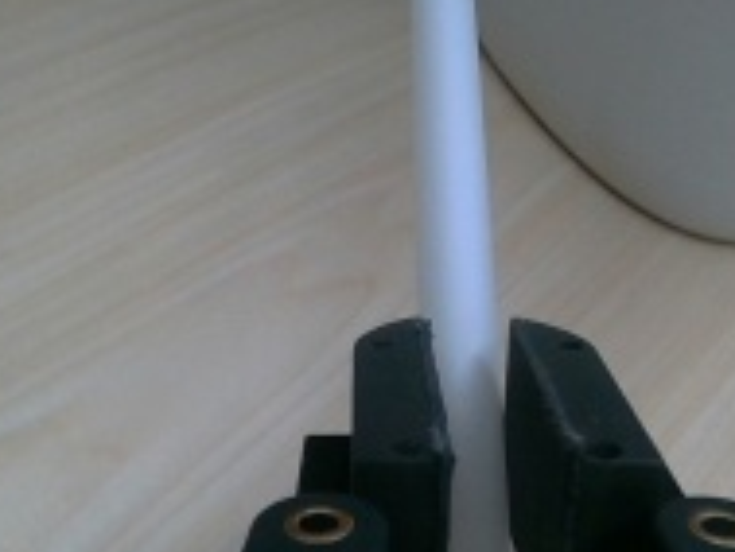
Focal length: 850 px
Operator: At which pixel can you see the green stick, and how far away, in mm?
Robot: Not in frame.
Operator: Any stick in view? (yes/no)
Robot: Yes.
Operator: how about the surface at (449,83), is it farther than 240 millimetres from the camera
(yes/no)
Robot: No.
